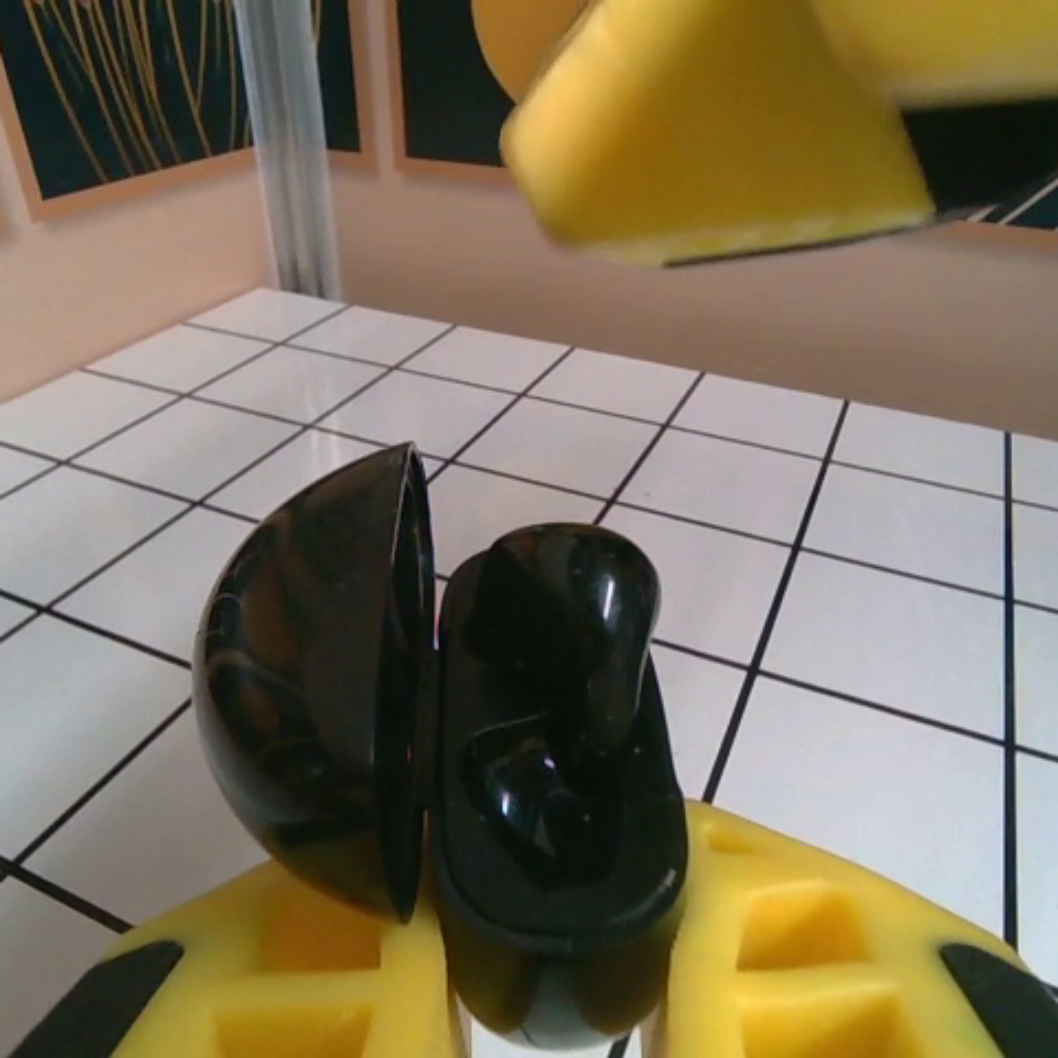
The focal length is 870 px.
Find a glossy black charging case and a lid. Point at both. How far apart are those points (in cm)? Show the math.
Glossy black charging case: at (514, 732), depth ≈ 7.2 cm
Lid: at (311, 660), depth ≈ 6.4 cm
Difference in the image plane ≈ 1.6 cm
Depth difference = 7.2 − 6.4 = 0.8 cm
Total distance = √(difference in the image plane² + depth difference²) = √(1.6² + 0.8²) = 1.8 cm
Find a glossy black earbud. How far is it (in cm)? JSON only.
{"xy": [567, 594], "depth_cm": 7.3}
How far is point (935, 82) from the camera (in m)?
0.055
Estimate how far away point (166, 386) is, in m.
0.587
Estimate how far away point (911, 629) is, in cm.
39.1
